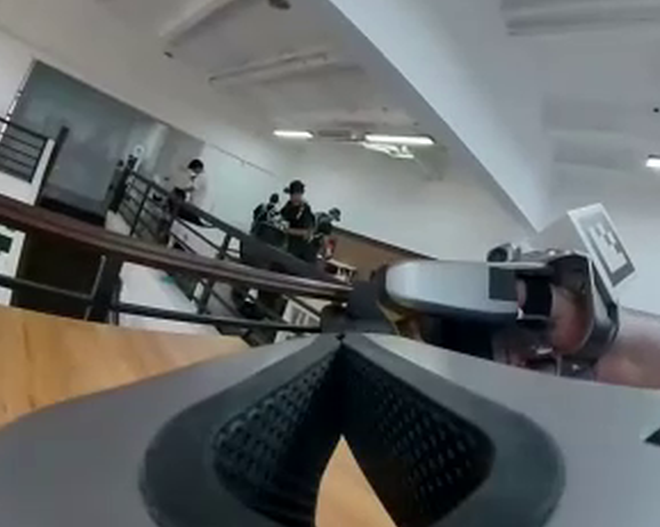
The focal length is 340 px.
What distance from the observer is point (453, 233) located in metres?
4.763

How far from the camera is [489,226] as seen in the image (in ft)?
14.633

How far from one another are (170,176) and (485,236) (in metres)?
5.519

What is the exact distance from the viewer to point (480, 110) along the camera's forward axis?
6.887 ft

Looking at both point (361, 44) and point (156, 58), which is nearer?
point (361, 44)

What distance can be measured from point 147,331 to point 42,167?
445.6 cm

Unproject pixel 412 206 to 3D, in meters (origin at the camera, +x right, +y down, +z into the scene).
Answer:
(1.260, -0.844, 5.163)

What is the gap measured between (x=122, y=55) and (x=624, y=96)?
23.008 ft

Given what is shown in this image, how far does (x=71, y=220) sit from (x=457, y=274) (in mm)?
1089

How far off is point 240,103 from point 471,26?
531.6cm

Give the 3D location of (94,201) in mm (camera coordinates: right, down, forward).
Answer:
(-4294, -918, 5604)

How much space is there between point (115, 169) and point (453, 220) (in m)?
5.874

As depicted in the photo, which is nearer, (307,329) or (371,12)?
(371,12)

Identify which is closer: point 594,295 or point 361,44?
point 594,295

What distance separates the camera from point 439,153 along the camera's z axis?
4.652m

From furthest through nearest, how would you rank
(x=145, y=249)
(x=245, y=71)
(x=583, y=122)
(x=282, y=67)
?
(x=245, y=71), (x=282, y=67), (x=583, y=122), (x=145, y=249)

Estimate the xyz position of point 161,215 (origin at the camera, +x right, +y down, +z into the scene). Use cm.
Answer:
(-215.3, -53.5, 416.6)

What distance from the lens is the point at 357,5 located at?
3.769ft

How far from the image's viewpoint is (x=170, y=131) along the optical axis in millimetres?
5855

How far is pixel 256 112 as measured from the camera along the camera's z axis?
6248 mm

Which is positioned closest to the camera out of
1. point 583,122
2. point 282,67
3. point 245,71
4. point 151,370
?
point 151,370

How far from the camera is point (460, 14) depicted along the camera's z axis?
1.698 metres

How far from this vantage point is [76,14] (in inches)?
150.57
